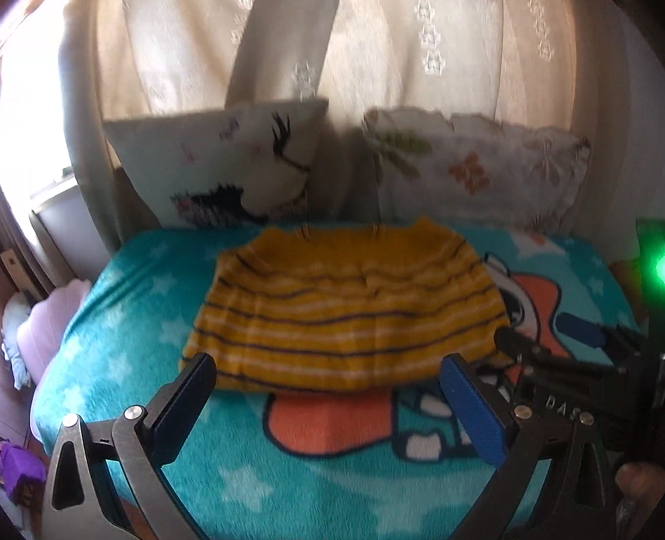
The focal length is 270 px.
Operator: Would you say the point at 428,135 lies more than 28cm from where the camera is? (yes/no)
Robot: yes
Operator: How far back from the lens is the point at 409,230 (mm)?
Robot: The depth is 400mm.
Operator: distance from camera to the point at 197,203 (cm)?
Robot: 40.5cm, roughly.
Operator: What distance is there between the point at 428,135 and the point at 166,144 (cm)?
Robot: Somewhere around 40.3cm.
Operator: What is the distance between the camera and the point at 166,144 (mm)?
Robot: Somewhere near 302mm.
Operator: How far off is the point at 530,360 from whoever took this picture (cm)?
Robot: About 10.9cm.
